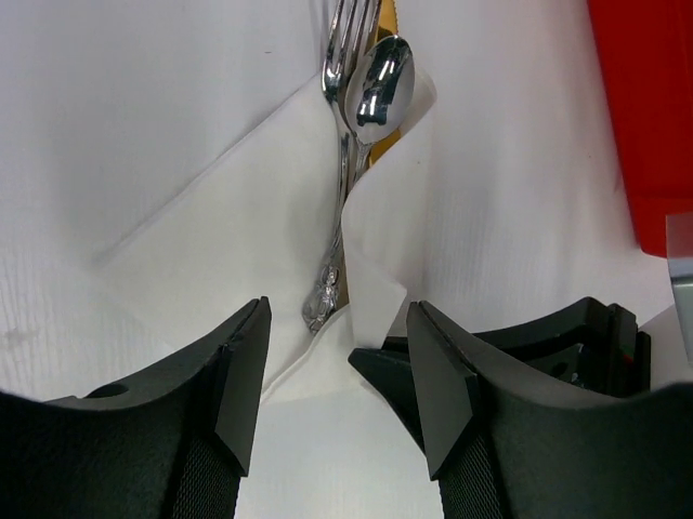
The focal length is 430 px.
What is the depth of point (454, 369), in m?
0.09
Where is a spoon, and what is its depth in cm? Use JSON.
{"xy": [381, 83], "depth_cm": 21.0}
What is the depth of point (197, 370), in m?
0.09
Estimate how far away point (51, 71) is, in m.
0.18
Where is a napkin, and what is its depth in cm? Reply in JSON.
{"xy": [244, 235], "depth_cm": 22.6}
